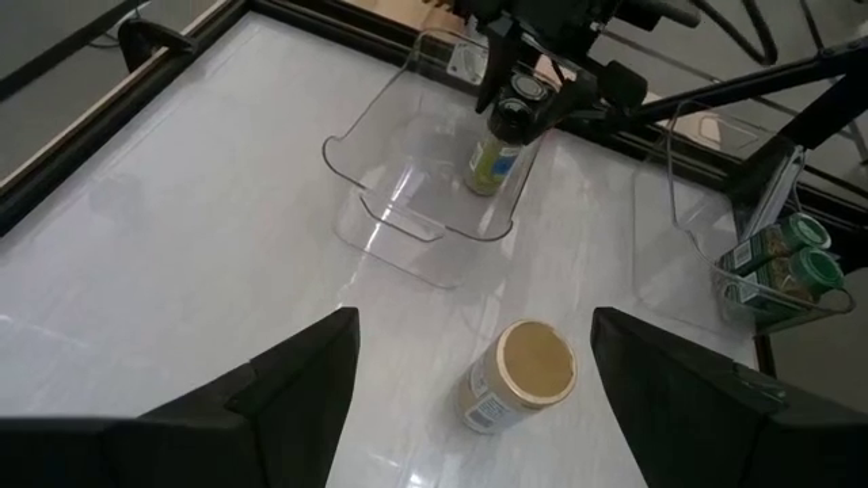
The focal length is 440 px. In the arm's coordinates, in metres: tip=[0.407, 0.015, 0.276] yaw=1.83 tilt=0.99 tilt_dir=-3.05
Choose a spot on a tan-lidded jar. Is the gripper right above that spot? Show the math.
Tan-lidded jar: at (520, 378)
Spot straight below the gripper: (362, 481)
Error right in the image ~ 0.087 m
Error up in the image ~ 0.049 m
Image right, in the arm's axes = (cos(yaw), sin(yaw)) = (cos(1.83), sin(1.83)) = (-0.256, 0.967)
Image up, in the arm's axes = (-sin(yaw), cos(yaw)) = (-0.967, -0.256)
Move = error right * image right + error up * image up = 0.087 * (-0.256, 0.967) + 0.049 * (-0.967, -0.256) = (-0.070, 0.072) m
Goal = tip + move = (0.407, 0.015) + (-0.070, 0.072) = (0.337, 0.087) m
Length of the move = sqrt((-0.070)**2 + 0.072**2) = 0.100 m
Lined up (within 0.02 m)? 0.100 >= 0.02, so no
